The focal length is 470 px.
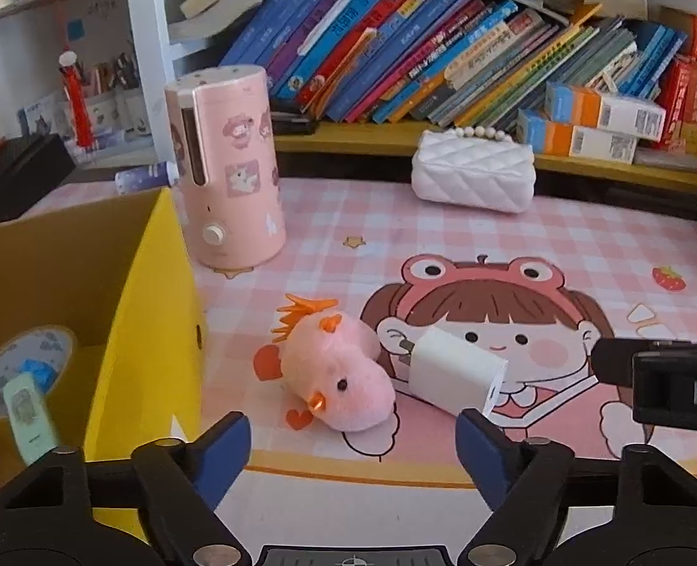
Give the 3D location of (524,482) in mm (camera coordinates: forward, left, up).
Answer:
(77, -33, -37)

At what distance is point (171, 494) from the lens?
0.07m

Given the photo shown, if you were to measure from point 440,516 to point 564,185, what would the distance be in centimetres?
43.2

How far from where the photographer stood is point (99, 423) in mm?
132

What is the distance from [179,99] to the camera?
0.31 metres

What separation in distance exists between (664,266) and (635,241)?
0.150ft

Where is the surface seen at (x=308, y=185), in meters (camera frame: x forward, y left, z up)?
(0.532, 0.046, 0.113)

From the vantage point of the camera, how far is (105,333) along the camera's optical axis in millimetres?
320

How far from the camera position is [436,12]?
1.599 ft

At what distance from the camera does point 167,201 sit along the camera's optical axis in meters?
0.27

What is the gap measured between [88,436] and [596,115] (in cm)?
55.7

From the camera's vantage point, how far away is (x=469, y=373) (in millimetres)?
247

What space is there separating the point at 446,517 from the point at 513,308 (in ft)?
0.61

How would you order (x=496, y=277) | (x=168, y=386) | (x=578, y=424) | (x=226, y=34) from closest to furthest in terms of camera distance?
(x=168, y=386) < (x=578, y=424) < (x=496, y=277) < (x=226, y=34)

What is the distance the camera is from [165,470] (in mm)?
83

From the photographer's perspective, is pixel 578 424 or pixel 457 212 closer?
pixel 578 424

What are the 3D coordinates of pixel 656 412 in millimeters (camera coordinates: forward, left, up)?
(122, -98, -40)

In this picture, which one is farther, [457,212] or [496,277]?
[457,212]

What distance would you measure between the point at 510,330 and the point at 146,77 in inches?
19.63

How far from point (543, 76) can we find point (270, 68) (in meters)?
0.35

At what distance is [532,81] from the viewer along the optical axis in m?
0.51

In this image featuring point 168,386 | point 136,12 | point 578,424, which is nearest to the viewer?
point 168,386

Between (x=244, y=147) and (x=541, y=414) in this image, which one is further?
(x=244, y=147)
